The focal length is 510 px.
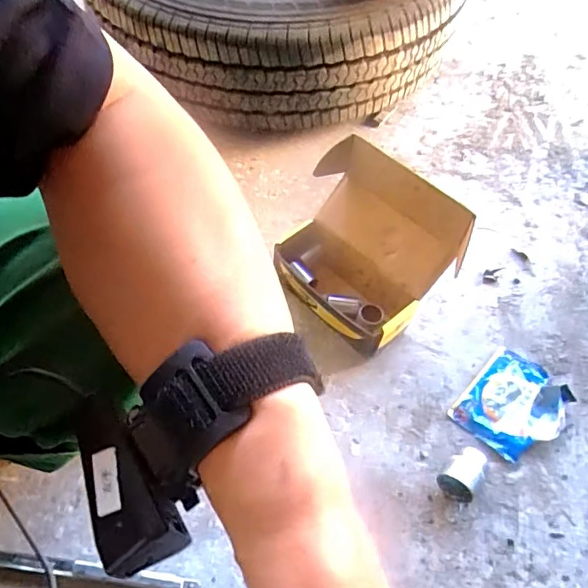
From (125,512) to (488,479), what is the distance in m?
0.47

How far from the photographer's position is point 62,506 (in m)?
0.51

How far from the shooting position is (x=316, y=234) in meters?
0.68

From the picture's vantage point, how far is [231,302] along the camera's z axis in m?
0.19

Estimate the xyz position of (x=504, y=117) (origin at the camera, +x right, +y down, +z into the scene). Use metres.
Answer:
(0.350, -0.296, 0.893)

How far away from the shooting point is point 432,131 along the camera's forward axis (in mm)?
857

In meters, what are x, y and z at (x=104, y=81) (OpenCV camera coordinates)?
(-0.078, -0.087, 0.207)

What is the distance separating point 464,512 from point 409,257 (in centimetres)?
28.1

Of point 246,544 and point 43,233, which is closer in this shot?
point 246,544

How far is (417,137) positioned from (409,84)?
0.08 meters

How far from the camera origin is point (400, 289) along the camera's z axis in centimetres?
60.8

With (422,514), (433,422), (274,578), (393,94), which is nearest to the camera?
(274,578)

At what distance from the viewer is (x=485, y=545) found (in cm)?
52.0

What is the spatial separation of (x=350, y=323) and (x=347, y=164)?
18.7 centimetres

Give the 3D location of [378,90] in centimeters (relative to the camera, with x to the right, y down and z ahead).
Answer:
(12.5, -30.5, 78.7)

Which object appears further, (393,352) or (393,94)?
(393,94)

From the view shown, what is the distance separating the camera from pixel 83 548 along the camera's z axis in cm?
48.9

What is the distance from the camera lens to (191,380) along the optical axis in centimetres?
17.7

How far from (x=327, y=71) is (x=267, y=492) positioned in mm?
672

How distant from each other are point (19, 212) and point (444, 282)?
53.2 centimetres

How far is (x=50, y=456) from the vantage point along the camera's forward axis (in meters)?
0.46

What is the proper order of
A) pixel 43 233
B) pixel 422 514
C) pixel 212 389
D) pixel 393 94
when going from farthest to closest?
pixel 393 94 > pixel 422 514 > pixel 43 233 > pixel 212 389

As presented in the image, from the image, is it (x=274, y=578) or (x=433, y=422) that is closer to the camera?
(x=274, y=578)
